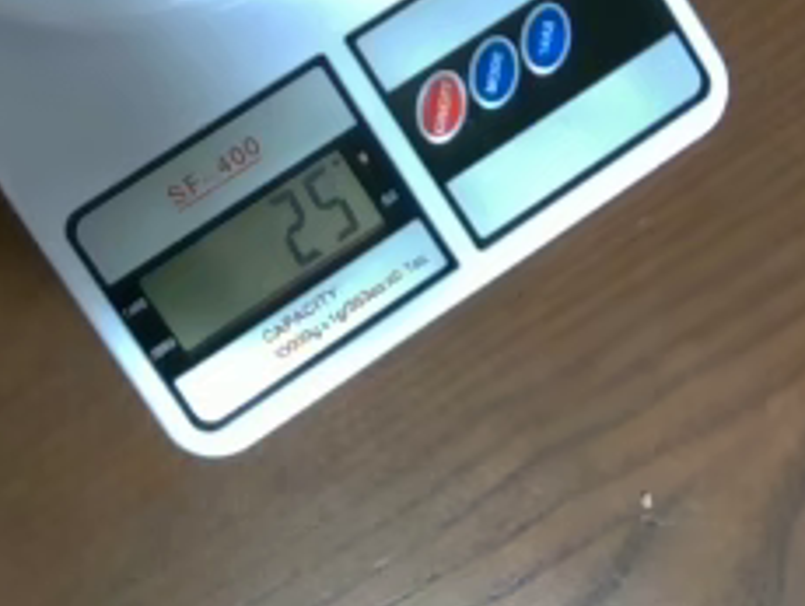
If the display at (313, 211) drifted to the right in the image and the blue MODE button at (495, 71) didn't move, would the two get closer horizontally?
yes
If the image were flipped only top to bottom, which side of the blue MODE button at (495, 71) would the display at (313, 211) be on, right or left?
left
